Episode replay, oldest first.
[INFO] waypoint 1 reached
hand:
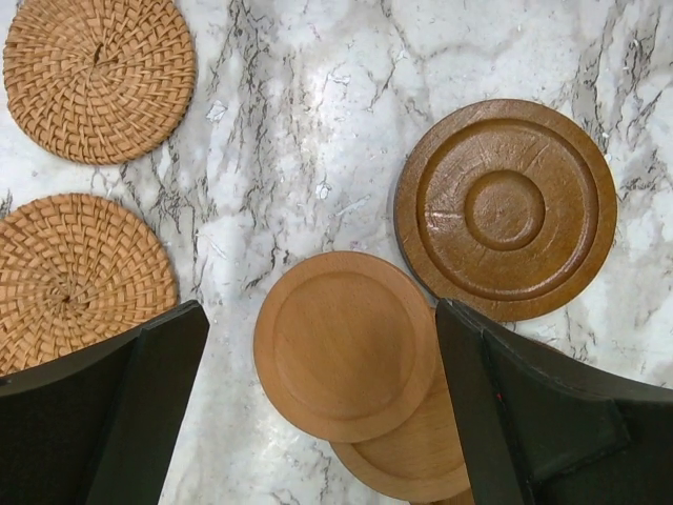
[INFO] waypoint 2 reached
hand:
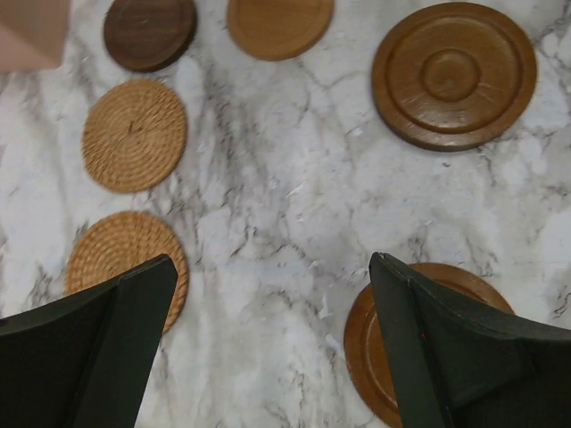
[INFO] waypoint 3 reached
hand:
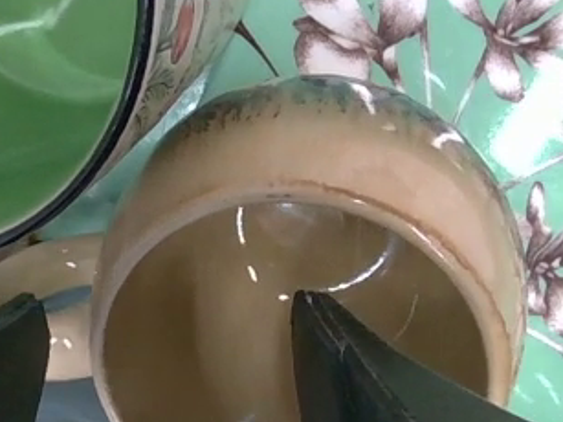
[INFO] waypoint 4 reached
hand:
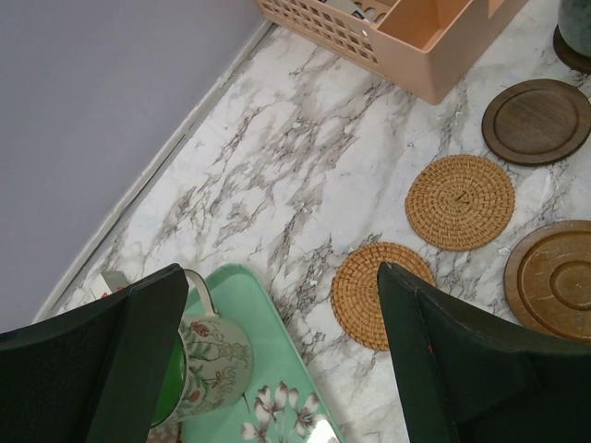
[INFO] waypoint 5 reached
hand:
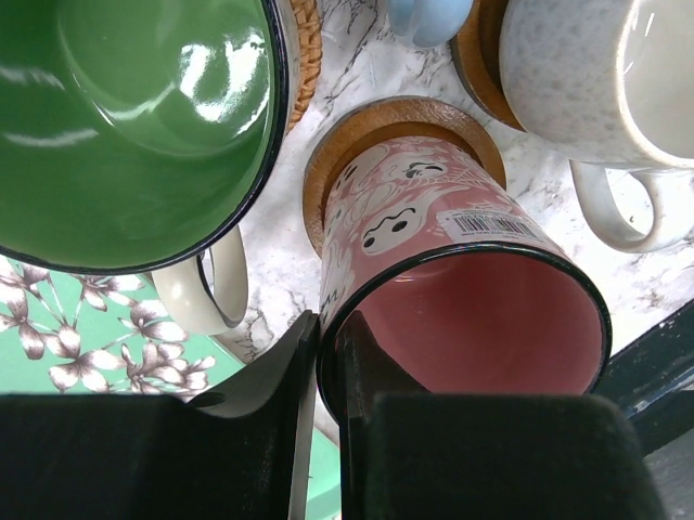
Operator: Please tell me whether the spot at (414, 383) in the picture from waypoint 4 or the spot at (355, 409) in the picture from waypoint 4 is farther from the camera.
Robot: That's the spot at (355, 409) in the picture from waypoint 4.
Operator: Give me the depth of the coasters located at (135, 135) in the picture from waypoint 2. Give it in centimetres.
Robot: Roughly 28.9 centimetres from the viewpoint.
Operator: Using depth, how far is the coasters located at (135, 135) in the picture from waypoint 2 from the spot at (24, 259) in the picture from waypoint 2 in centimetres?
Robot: Close to 14.4 centimetres.
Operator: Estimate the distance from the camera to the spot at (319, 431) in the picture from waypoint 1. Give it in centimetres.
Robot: Its depth is about 19.7 centimetres.
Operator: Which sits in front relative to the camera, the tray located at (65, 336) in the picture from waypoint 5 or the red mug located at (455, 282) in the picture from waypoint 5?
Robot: The red mug is closest.
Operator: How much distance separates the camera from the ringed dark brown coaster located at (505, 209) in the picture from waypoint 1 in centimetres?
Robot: Roughly 20.7 centimetres from the viewpoint.
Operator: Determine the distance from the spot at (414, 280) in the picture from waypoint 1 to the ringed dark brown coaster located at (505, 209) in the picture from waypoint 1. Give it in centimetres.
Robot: Just about 5.7 centimetres.
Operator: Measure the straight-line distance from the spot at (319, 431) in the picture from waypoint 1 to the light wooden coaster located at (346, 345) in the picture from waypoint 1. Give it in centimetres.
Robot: Just about 4.3 centimetres.
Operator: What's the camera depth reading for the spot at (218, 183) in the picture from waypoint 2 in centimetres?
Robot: Maybe 27.4 centimetres.
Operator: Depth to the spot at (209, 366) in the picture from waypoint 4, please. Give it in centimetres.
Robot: 33.7 centimetres or so.
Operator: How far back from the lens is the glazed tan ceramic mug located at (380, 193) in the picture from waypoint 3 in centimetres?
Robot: Looks like 13.1 centimetres.
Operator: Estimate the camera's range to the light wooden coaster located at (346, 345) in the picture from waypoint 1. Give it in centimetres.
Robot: 20.2 centimetres.
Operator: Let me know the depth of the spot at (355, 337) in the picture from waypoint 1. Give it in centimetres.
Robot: 20.2 centimetres, roughly.
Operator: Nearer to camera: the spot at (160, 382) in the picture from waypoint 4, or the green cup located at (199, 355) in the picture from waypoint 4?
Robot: The spot at (160, 382) in the picture from waypoint 4.
